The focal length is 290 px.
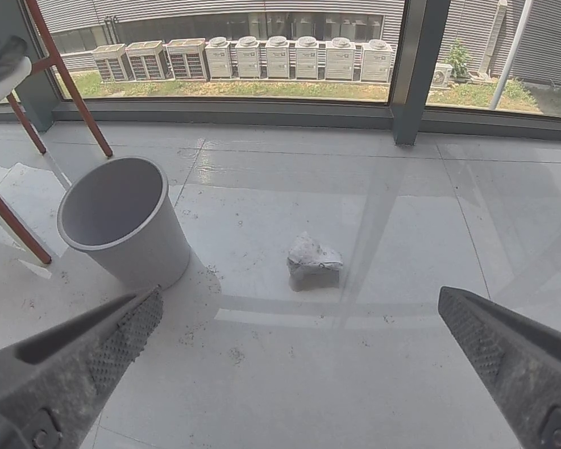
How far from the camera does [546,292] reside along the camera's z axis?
1.831 ft

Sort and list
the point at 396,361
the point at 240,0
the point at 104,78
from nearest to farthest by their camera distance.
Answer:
1. the point at 396,361
2. the point at 240,0
3. the point at 104,78

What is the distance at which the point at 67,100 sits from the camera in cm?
107.3

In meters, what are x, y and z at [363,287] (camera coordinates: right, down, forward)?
(0.176, 0.141, 0.636)

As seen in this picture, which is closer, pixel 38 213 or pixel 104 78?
pixel 38 213

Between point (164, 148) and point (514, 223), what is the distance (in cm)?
108.8

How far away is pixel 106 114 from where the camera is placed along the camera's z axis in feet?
3.310

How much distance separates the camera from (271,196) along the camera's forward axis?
0.794m

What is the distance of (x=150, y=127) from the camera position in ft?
3.290

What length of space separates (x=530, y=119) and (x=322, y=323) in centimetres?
106.0

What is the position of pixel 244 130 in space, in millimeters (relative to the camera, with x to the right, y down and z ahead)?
(-126, -313, 964)

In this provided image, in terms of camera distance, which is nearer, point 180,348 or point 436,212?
point 180,348

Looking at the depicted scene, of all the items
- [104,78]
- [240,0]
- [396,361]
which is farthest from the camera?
[104,78]

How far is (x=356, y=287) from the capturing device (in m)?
0.639

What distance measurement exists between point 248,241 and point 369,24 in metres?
0.707

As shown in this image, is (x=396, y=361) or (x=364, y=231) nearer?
(x=396, y=361)

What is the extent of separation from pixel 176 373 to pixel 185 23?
0.951 m

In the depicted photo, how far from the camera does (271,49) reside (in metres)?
0.823

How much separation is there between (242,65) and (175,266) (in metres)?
0.668

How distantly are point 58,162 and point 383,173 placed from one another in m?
1.114

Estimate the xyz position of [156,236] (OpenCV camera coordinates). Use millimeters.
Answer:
(-220, 27, 514)

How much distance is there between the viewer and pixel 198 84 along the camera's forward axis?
958 millimetres

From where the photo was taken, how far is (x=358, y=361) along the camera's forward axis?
0.555 m
